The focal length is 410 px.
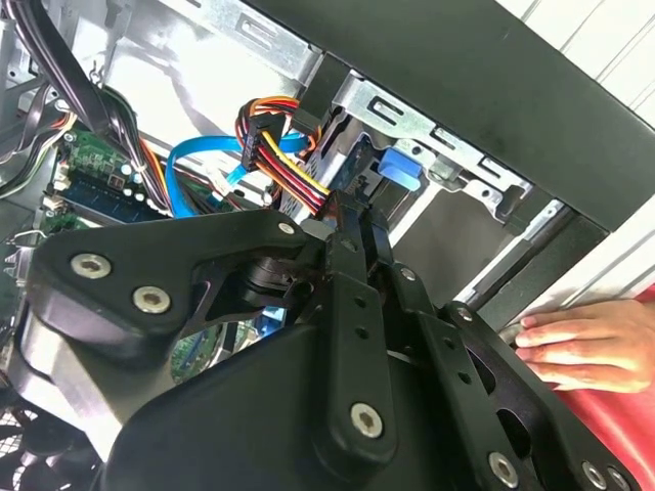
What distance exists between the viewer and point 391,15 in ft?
0.382

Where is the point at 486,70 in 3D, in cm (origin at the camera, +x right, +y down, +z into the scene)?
(5.0, -5.4, 12.6)

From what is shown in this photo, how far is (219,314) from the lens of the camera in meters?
0.112

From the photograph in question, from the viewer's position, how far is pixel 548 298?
1.393 feet

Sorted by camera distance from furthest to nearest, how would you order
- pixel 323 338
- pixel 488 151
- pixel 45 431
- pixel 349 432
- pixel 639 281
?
pixel 639 281 → pixel 45 431 → pixel 488 151 → pixel 323 338 → pixel 349 432

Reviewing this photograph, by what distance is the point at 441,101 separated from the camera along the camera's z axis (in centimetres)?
13.0

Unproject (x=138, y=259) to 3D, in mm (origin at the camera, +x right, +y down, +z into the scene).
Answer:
(-37, 3, 79)

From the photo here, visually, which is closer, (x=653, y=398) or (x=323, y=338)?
(x=323, y=338)

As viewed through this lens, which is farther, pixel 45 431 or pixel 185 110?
pixel 45 431

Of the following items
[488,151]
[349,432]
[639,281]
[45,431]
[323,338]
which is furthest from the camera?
[639,281]

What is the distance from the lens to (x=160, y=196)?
0.267m

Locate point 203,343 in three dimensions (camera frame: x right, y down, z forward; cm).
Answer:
(-11.6, 9.5, 38.2)

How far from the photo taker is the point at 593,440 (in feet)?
0.299

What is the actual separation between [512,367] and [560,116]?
86 millimetres

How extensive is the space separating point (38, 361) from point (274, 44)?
0.104 m

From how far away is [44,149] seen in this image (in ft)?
0.959

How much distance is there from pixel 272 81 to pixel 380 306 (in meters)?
0.243

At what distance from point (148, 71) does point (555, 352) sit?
437mm

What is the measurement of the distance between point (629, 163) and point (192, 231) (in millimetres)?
152

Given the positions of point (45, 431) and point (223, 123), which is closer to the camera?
point (223, 123)

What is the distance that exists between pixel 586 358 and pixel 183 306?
1.398 ft

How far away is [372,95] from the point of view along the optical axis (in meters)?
0.133

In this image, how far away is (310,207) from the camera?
0.543ft
